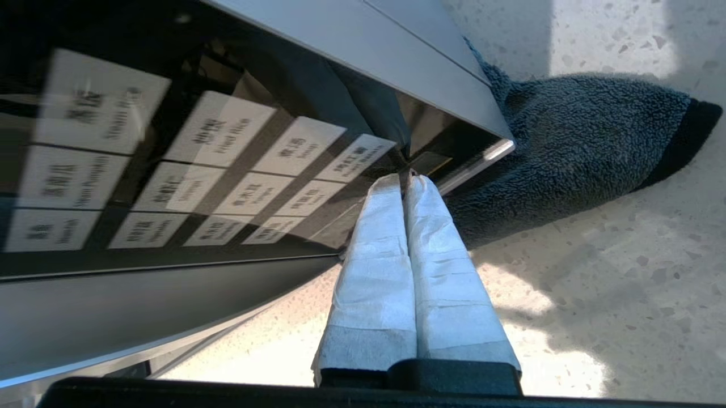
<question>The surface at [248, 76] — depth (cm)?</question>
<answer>6.6 cm</answer>
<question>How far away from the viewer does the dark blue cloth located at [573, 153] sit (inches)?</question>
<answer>5.4 in</answer>
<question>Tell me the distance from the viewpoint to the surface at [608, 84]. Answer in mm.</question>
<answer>136 mm</answer>
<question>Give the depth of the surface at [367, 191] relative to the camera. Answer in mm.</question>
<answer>133 mm</answer>
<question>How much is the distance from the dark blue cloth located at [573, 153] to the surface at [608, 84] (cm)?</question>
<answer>2.9 cm</answer>
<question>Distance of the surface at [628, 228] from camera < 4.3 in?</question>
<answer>no</answer>
